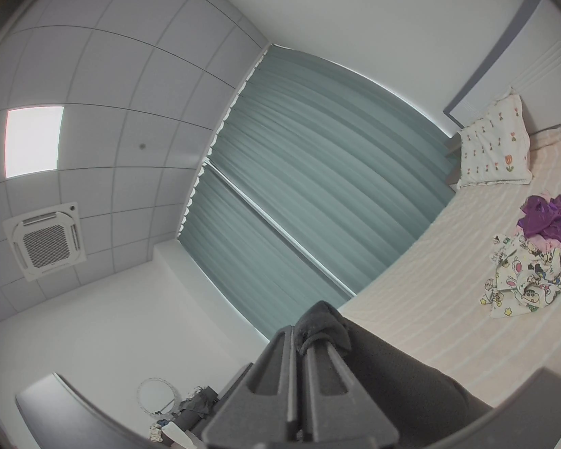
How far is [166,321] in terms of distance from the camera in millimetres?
2092

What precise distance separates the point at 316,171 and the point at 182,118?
64.31 inches

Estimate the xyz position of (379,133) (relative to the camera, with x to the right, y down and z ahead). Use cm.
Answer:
(88.8, -84.8, 137.1)

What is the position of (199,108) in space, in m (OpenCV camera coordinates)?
(-0.968, -1.363, 1.777)

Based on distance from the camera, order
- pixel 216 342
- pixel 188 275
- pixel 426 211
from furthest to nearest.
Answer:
1. pixel 188 275
2. pixel 216 342
3. pixel 426 211

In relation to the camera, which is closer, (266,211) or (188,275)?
(266,211)

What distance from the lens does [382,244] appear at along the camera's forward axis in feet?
4.961

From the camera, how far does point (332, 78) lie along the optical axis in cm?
145.7

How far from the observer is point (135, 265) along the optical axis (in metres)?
2.485

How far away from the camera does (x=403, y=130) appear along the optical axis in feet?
4.169

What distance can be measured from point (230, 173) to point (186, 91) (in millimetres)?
1096

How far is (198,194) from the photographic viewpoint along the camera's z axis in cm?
255.3

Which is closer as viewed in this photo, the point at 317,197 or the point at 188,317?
the point at 317,197

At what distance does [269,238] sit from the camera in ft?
6.828

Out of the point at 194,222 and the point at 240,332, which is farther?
the point at 194,222

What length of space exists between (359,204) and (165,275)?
3035mm

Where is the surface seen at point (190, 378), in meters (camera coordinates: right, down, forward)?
(-1.218, 1.948, 1.656)

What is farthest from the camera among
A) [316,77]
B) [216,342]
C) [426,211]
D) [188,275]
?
[188,275]

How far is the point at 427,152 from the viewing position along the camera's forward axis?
1.207m

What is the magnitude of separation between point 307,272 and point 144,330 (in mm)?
2381

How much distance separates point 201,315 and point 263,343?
3.334 feet

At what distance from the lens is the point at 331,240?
5.710 ft

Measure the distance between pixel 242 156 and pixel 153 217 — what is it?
1592mm
